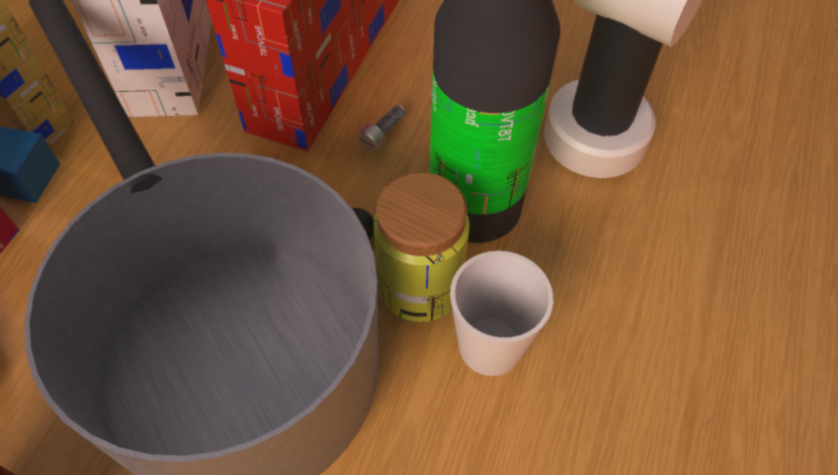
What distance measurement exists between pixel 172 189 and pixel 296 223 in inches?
3.44

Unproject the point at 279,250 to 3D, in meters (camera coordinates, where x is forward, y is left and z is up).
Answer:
(0.572, 0.107, -0.010)

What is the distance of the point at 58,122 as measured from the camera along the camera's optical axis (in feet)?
2.067

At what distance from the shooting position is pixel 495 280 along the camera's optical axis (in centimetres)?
50.9

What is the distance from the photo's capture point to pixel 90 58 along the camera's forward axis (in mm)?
508

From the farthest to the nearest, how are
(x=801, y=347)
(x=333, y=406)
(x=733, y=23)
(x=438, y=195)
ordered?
(x=733, y=23) → (x=801, y=347) → (x=438, y=195) → (x=333, y=406)

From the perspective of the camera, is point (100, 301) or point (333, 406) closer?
point (333, 406)

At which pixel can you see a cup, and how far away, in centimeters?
(498, 309), 53.4 centimeters

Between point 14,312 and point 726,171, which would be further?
point 726,171

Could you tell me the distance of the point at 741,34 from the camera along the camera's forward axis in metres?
0.714

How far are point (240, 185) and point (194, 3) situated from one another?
0.236 metres

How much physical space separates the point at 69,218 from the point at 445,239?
0.324 m

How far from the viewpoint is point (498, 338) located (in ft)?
1.493

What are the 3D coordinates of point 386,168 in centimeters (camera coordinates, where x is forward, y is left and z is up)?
(62.3, 2.7, 5.8)

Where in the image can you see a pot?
(203, 305)

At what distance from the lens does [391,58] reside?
2.271 feet

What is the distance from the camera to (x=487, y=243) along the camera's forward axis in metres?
0.584

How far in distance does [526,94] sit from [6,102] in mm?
407

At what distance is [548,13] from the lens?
16.73 inches
